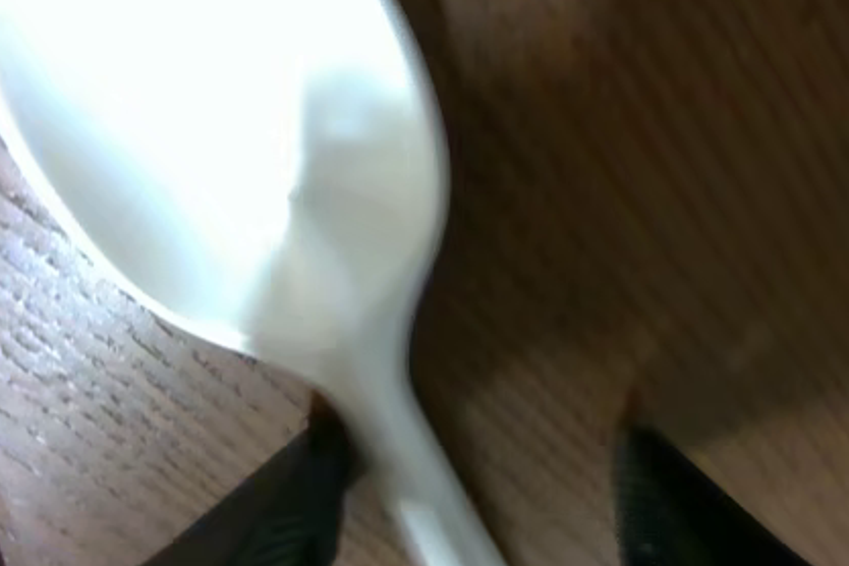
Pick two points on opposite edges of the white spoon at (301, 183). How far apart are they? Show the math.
Actual size ≈ 4.4 cm
Edges: (118, 280), (436, 113)
Size in pixels = √((436 - 118)² + (280 - 113)²) = 359 px
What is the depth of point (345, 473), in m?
0.096
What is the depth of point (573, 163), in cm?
7.9
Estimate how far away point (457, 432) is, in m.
0.095
